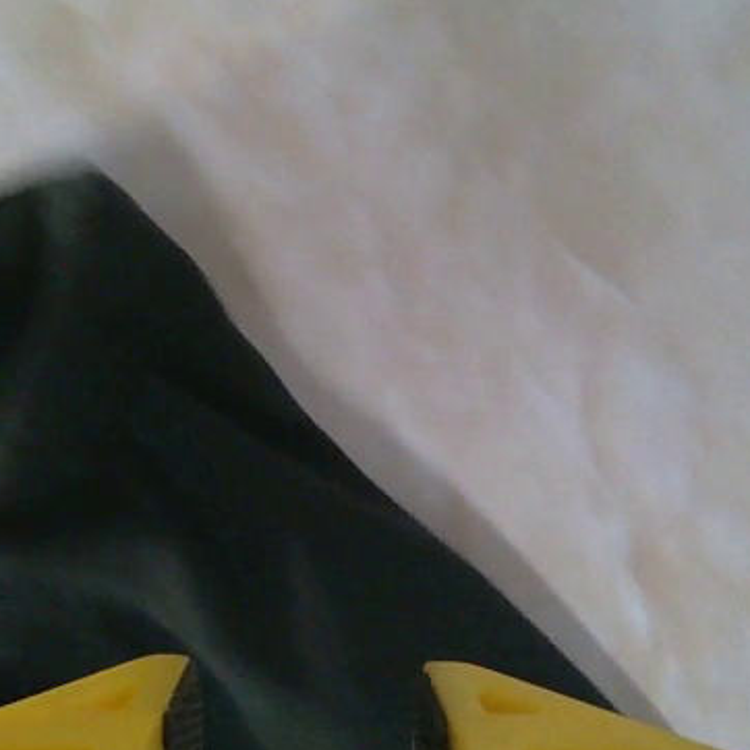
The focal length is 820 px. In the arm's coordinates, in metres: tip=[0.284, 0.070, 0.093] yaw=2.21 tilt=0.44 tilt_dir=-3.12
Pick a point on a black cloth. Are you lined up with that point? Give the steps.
Black cloth: pixel (77, 487)
Going straight down, the gripper lands at: (211, 539)
Error right in the picture ≈ -0.025 m
Error up in the picture ≈ 0.011 m
Picture right, in the arm's axes = (cos(yaw), sin(yaw)) = (cos(2.21), sin(2.21)) = (-0.597, 0.803)
Picture up, in the arm's axes = (-sin(yaw), cos(yaw)) = (-0.803, -0.597)
Move = error right × picture right + error up × picture up = -0.025 × (-0.597, 0.803) + 0.011 × (-0.803, -0.597) = (0.006, -0.027) m
New position = tip + move = (0.284, 0.070) + (0.006, -0.027) = (0.290, 0.043) m
Distance to move = √(0.006² + (-0.027)²) = 0.028 m
Lined up (within 0.02 m)? 0.028 ≥ 0.02, so no
